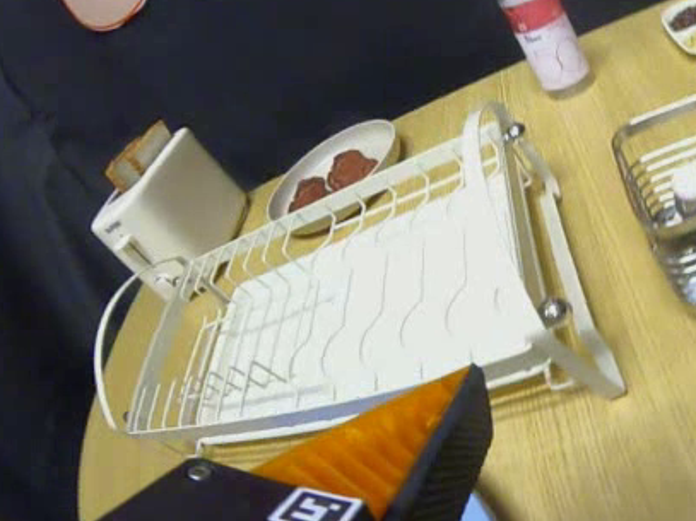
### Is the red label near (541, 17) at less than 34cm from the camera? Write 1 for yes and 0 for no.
0

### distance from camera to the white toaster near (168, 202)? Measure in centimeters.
Around 67.9cm.

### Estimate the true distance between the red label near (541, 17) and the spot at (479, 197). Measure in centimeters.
They're about 31.0cm apart.

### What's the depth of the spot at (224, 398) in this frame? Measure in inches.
Estimated at 20.0in.

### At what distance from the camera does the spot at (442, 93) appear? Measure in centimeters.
I'd say 79.0cm.

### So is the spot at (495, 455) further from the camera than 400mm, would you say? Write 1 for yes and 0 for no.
0

